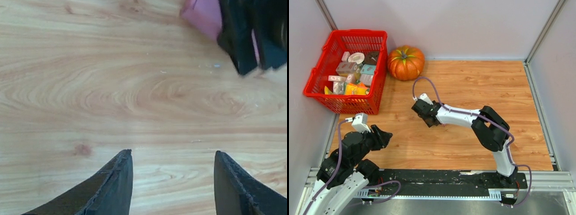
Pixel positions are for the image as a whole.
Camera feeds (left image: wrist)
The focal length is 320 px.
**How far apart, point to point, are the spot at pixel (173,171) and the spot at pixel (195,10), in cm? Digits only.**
19

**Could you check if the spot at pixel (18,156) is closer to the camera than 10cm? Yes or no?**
No

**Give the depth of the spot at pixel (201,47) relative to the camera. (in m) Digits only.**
0.40

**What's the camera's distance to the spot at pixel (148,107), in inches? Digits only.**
14

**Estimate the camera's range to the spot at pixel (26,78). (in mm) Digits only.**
306

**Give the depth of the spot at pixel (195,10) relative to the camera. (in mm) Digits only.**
377

